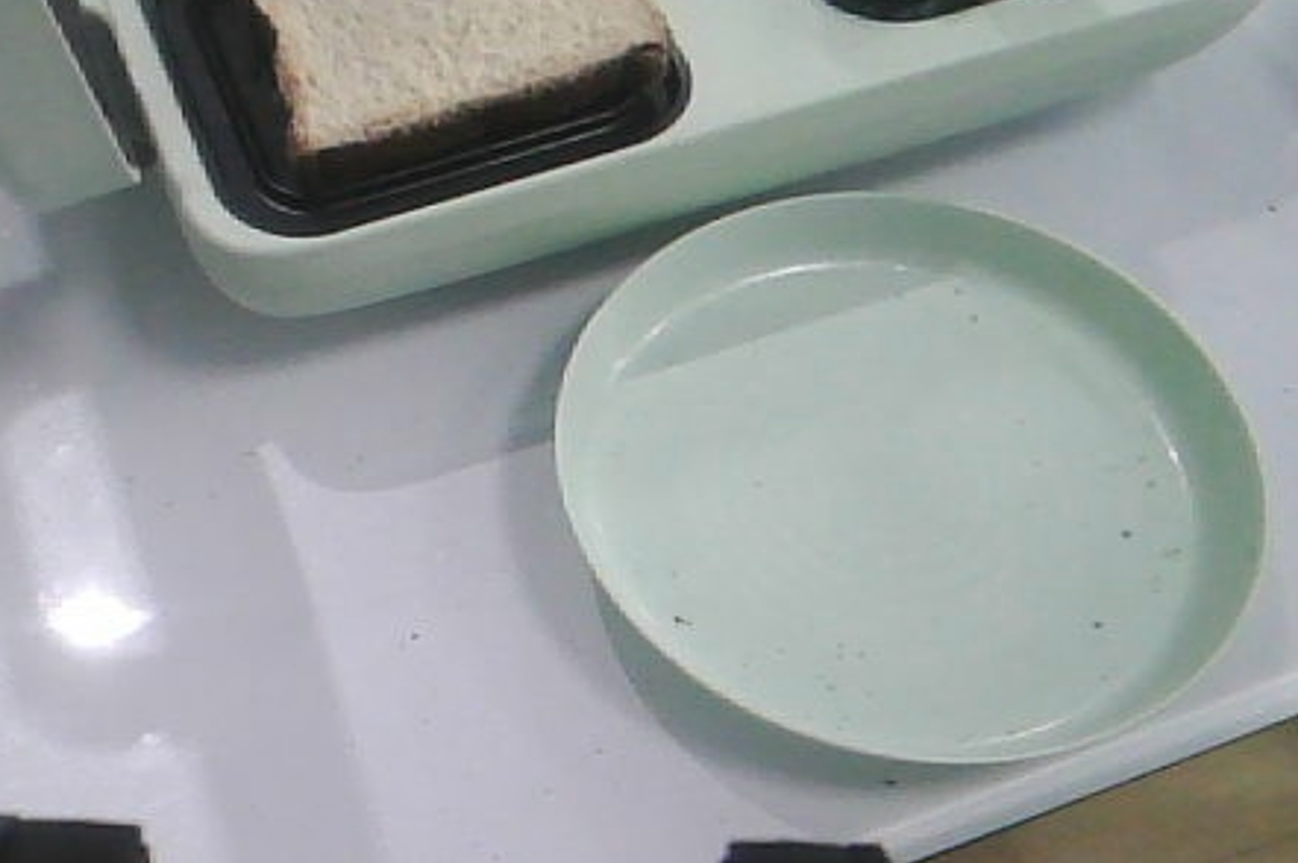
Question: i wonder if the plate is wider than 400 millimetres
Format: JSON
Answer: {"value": false}

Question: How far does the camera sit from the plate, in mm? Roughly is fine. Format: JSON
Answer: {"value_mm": 404}

